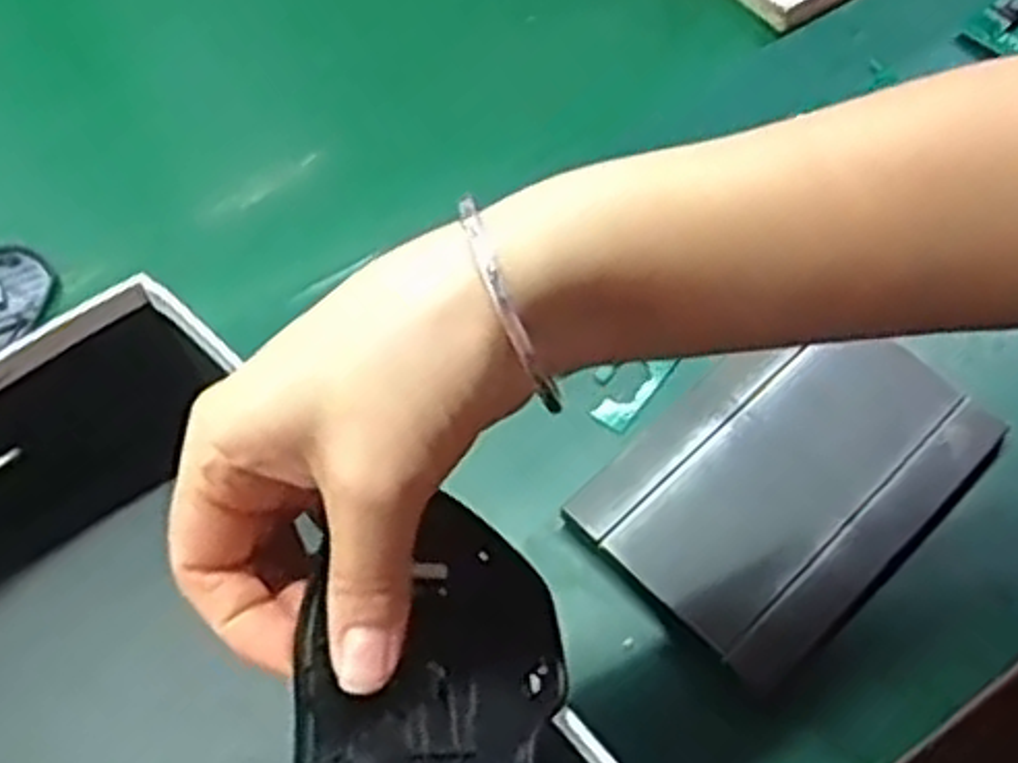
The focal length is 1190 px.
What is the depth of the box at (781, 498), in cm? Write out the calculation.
Edges: (913, 354), (656, 611)
True size ≈ 14.3 cm
Size in pixels = sqrt((913 - 656)^2 + (611 - 354)^2) = 363 px
Depth = focal length * true size / size in pixels = 1190 * 14.3 / 363 = 46.9 cm
